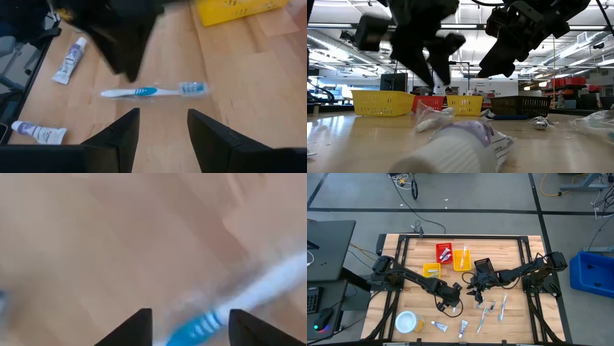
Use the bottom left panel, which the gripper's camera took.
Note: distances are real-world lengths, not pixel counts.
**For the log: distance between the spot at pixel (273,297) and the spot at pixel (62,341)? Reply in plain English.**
Just about 12.6 centimetres.

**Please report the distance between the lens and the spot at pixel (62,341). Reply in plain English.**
It's about 18.4 centimetres away.

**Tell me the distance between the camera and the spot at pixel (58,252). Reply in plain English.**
It's roughly 19.0 centimetres from the lens.

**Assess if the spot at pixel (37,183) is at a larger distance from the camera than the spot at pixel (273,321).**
Yes

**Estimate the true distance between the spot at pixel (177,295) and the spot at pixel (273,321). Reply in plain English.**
It comes to 5.3 centimetres.

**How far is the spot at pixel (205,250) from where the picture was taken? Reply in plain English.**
Maybe 16.7 centimetres.

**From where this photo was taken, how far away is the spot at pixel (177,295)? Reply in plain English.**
It's about 16.9 centimetres away.

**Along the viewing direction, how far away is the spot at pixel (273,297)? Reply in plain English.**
I'd say 15.6 centimetres.

